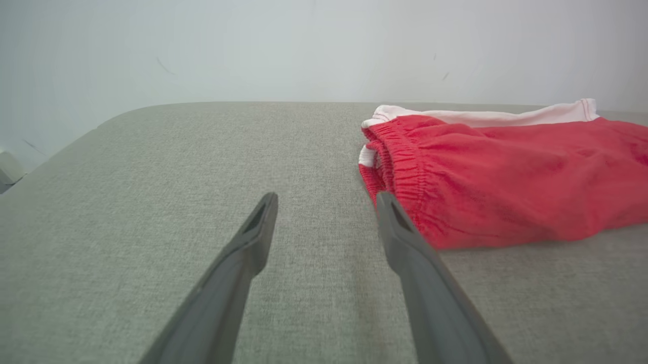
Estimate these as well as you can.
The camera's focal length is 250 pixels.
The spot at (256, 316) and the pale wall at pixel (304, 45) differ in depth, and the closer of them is the spot at (256, 316).
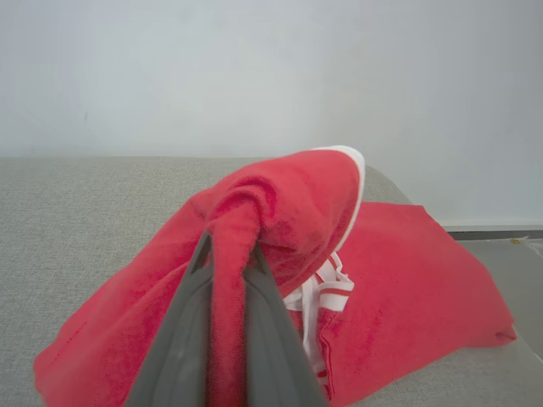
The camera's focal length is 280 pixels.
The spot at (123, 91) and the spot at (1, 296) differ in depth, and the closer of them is the spot at (1, 296).
